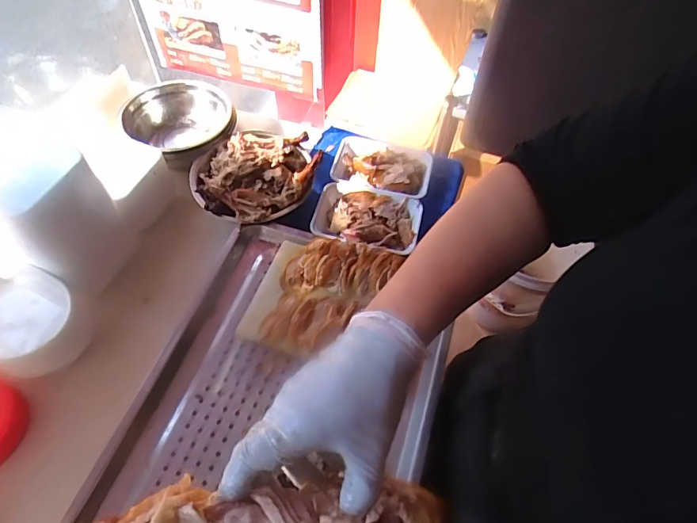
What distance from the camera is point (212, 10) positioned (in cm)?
155.3

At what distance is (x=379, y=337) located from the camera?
12.09 inches

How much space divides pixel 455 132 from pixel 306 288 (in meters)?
1.053

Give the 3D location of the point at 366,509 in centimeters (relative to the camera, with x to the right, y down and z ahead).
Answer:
(1.2, 16.1, 28.8)

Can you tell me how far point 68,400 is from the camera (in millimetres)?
605

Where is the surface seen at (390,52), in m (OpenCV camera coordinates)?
(0.169, -0.848, 1.808)

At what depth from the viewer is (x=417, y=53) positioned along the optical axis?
188.1 cm

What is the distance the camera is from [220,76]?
185.1 cm

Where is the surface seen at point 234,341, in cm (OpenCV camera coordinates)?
(-14.7, 10.4, 57.5)

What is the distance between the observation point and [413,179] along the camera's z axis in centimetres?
77.6

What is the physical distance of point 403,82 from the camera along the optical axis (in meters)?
1.933

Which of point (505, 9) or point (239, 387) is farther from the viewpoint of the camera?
point (505, 9)

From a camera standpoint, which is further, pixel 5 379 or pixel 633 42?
pixel 633 42

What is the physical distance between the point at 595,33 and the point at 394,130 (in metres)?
1.284

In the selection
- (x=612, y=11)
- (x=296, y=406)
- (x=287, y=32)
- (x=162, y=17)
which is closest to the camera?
(x=296, y=406)

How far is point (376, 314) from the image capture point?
326mm

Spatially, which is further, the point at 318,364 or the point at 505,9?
the point at 505,9

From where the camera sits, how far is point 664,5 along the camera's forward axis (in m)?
0.823

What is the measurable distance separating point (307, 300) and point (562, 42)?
30.24 inches

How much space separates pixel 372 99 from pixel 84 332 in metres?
1.611

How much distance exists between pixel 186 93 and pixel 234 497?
28.38 inches

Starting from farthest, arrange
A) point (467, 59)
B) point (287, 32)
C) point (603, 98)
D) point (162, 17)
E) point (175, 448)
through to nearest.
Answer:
1. point (162, 17)
2. point (287, 32)
3. point (467, 59)
4. point (603, 98)
5. point (175, 448)
